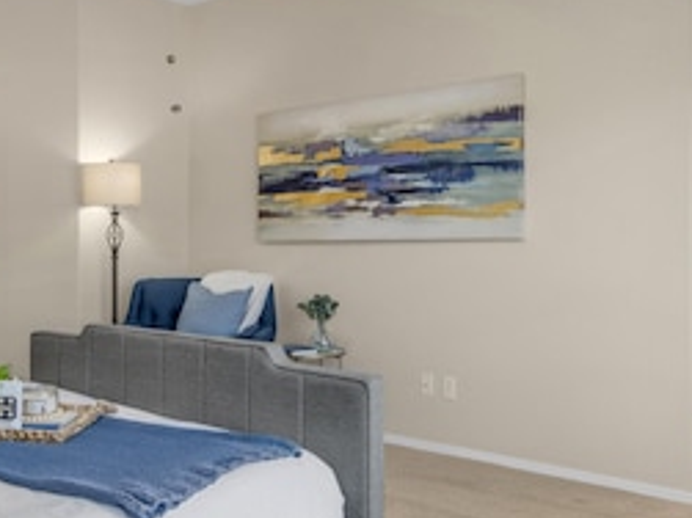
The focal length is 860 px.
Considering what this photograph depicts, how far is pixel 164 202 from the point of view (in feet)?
18.4

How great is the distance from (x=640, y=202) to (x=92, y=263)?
10.3 ft

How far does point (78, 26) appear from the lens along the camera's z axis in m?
5.09

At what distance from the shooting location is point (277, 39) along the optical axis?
528 centimetres

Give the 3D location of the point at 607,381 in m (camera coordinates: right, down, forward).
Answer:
(1.17, 0.55, 3.94)

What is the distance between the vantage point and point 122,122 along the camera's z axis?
5367mm

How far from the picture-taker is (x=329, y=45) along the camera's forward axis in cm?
501

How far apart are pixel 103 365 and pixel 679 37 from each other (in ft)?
8.90

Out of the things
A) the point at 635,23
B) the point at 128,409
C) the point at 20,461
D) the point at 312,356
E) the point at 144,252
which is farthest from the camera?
the point at 144,252

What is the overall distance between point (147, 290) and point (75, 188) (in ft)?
2.48

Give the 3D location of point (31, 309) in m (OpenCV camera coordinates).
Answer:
(-1.86, 0.30, 5.06)

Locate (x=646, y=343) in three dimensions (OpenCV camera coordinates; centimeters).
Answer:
(130, 36, 383)

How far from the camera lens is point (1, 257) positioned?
498 cm

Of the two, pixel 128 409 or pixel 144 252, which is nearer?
pixel 128 409

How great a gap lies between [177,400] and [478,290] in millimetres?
2034

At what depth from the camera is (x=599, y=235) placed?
156 inches

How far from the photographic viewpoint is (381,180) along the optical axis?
15.6 feet

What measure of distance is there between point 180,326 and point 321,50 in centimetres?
180

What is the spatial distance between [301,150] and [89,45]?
1443 mm

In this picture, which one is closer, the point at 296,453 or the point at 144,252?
the point at 296,453

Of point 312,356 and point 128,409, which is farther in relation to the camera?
point 312,356

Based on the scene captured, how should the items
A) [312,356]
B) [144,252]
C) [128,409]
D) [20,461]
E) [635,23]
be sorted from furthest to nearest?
1. [144,252]
2. [312,356]
3. [635,23]
4. [128,409]
5. [20,461]

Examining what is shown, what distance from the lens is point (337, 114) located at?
495 centimetres
